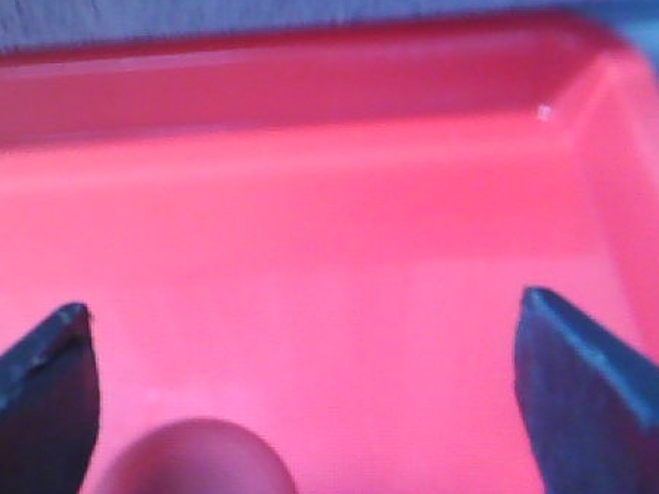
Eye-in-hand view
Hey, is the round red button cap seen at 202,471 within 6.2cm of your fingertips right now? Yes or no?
yes
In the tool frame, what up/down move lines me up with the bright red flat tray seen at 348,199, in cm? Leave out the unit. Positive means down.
+3.4
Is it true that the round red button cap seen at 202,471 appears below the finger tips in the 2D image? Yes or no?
yes
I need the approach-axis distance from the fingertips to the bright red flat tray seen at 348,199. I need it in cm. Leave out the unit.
13.4
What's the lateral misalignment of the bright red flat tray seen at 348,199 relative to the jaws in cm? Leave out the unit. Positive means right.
+1.3
